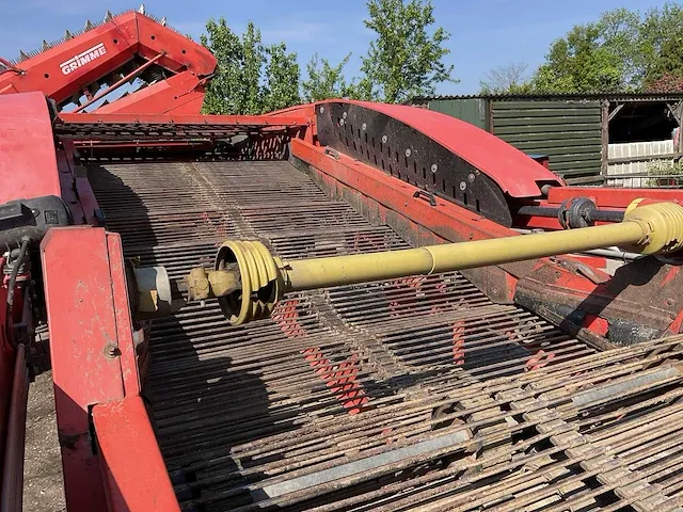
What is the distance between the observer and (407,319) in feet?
8.59

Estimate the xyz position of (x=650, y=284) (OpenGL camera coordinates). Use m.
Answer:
(1.19, -0.11, -2.23)

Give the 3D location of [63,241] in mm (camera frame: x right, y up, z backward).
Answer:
(-597, 31, -1239)

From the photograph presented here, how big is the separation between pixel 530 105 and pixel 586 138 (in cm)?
205

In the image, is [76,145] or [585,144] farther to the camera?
[585,144]

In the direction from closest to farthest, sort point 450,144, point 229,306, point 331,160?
point 229,306, point 450,144, point 331,160

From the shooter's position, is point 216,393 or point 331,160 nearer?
point 216,393

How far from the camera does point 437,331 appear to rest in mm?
2473

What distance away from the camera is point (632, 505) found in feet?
4.54

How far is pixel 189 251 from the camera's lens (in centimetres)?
296

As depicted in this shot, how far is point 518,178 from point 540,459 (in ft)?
5.95

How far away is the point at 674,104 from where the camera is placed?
15609 mm

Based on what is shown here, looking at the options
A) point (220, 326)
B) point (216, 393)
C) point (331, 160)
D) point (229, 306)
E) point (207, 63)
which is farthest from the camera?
point (207, 63)

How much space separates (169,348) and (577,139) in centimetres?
1396

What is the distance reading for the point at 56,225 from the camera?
1.71 metres

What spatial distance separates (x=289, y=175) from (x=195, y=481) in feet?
10.4

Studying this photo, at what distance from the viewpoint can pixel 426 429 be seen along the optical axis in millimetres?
1590

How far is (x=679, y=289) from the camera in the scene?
2.11 m

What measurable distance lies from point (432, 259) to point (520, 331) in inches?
44.5

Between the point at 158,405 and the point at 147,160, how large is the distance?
3369 mm

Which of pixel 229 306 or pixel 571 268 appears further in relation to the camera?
pixel 571 268

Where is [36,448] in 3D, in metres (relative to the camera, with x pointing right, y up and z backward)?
(-1.90, -1.20, -3.59)

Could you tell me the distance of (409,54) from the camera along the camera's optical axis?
21609mm
